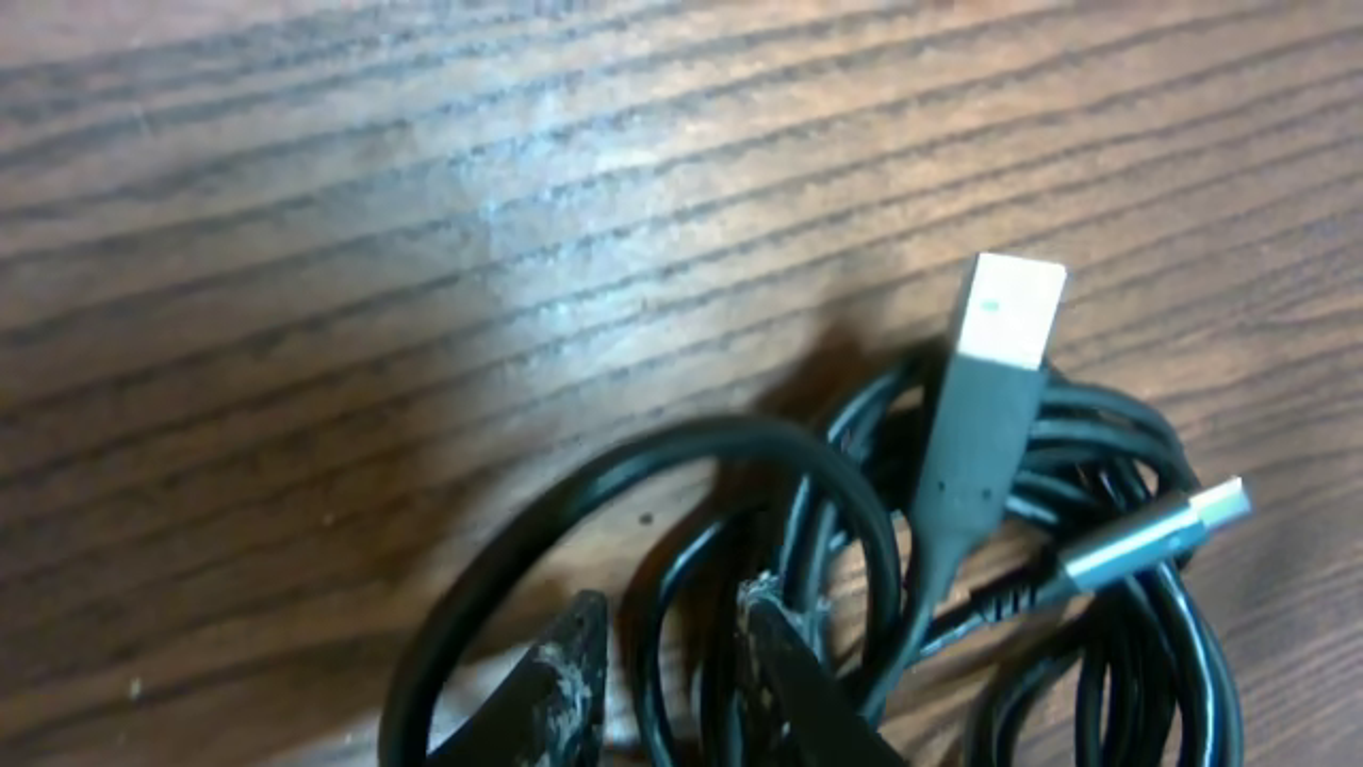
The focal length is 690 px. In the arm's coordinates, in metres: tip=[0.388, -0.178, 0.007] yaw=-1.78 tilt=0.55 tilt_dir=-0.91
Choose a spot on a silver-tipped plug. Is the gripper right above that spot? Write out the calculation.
Silver-tipped plug: at (1193, 518)
Spot straight below the gripper: (647, 600)
Gap right in the picture ≈ 0.079 m
Gap up in the picture ≈ 0.013 m
Picture right, in the arm's axes = (cos(yaw), sin(yaw)) = (cos(-1.78), sin(-1.78)) = (-0.208, -0.978)
Picture up, in the arm's axes = (-sin(yaw), cos(yaw)) = (0.978, -0.208)
Move = gap right × picture right + gap up × picture up = 0.079 × (-0.208, -0.978) + 0.013 × (0.978, -0.208) = (-0.004, -0.080) m
New position = tip + move = (0.388, -0.178) + (-0.004, -0.080) = (0.384, -0.258) m
Distance to move = √((-0.004)² + (-0.080)²) = 0.080 m
Lined up (within 0.02 m)? 0.080 ≥ 0.02, so no
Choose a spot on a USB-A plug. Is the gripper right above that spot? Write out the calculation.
USB-A plug: at (1002, 339)
Spot straight below the gripper: (647, 600)
Gap right in the picture ≈ 0.039 m
Gap up in the picture ≈ 0.040 m
Picture right, in the arm's axes = (cos(yaw), sin(yaw)) = (cos(-1.78), sin(-1.78)) = (-0.208, -0.978)
Picture up, in the arm's axes = (-sin(yaw), cos(yaw)) = (0.978, -0.208)
Move = gap right × picture right + gap up × picture up = 0.039 × (-0.208, -0.978) + 0.040 × (0.978, -0.208) = (0.031, -0.046) m
New position = tip + move = (0.388, -0.178) + (0.031, -0.046) = (0.419, -0.224) m
Distance to move = √(0.031² + (-0.046)²) = 0.055 m
Lined up (within 0.02 m)? 0.055 ≥ 0.02, so no
